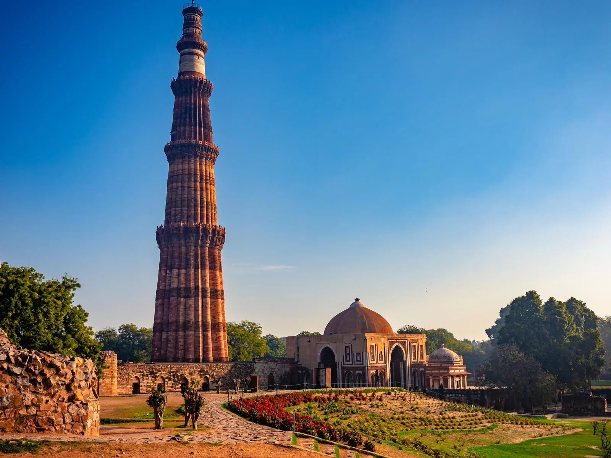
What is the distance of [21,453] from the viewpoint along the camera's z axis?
11055 millimetres

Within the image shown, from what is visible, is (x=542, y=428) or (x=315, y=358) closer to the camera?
(x=542, y=428)

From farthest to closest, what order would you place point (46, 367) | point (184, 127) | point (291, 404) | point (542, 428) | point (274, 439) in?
point (184, 127) → point (542, 428) → point (291, 404) → point (274, 439) → point (46, 367)

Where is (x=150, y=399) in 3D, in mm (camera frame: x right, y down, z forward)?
(-5541, 6100, 18781)

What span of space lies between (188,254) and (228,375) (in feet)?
36.6

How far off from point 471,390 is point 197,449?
40.2 meters

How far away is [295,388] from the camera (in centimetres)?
4581

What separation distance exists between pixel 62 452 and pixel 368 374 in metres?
36.1

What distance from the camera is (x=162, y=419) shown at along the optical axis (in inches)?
735

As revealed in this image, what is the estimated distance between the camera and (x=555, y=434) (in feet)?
108

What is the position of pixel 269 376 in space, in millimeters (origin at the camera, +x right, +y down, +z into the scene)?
(-3064, 12633, 45156)

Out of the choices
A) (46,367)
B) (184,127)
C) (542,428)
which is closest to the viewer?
(46,367)

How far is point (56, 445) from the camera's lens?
11.8m

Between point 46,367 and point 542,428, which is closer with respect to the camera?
point 46,367

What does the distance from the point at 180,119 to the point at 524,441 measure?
3944cm

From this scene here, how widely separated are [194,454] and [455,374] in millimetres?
46210

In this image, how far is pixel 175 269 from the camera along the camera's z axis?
153 ft

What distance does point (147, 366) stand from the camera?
1559 inches

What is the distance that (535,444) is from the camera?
28.9 meters

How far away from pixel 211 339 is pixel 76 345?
18.4 m

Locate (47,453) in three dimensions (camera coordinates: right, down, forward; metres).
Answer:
(-5.55, 4.84, 11.34)

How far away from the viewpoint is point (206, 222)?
48562 mm

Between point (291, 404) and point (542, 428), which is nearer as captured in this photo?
point (291, 404)
